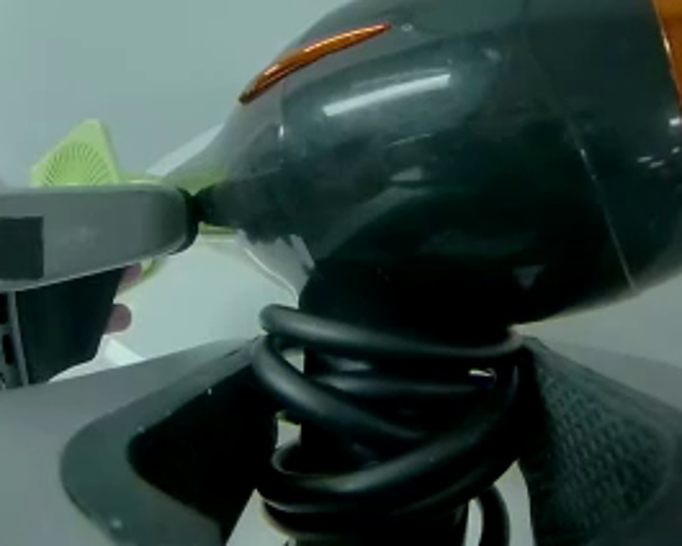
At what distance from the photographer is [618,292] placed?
0.086m

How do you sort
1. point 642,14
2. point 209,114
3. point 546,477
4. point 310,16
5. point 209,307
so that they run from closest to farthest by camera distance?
point 642,14
point 546,477
point 209,307
point 310,16
point 209,114

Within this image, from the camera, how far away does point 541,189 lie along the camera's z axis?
7.5 centimetres

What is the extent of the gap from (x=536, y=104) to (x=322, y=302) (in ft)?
0.235

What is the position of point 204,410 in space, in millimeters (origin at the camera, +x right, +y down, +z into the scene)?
(-30, 31, 88)

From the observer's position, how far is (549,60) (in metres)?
0.063

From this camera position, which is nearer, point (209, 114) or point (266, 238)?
point (266, 238)

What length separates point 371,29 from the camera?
0.081 m

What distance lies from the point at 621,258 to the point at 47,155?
49.7cm

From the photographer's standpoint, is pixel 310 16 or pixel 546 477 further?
pixel 310 16

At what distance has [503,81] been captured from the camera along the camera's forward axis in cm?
6.8

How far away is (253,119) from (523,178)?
0.071 meters

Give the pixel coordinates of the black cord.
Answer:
[387, 392]

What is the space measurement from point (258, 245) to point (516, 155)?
0.076 metres

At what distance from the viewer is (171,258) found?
0.366m

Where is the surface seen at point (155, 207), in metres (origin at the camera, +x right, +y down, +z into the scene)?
(-0.059, -0.018, 0.119)

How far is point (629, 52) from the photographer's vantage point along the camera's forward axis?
57 millimetres

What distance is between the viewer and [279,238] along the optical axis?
0.109 meters
